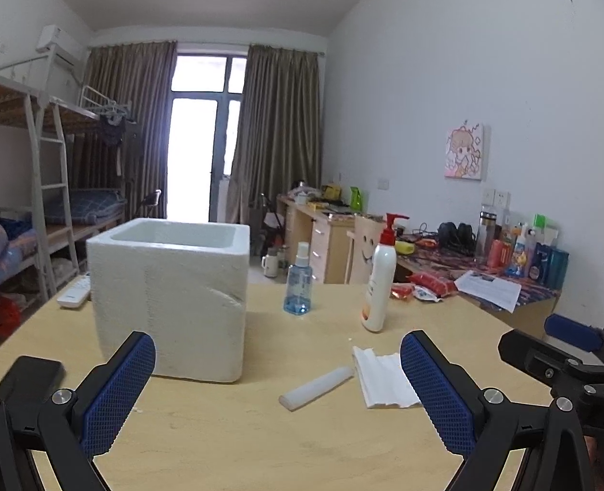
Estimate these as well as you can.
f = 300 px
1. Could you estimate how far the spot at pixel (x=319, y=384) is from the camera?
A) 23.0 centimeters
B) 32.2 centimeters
B) 32.2 centimeters
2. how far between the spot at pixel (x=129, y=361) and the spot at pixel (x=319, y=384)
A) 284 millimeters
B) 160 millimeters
A) 284 millimeters
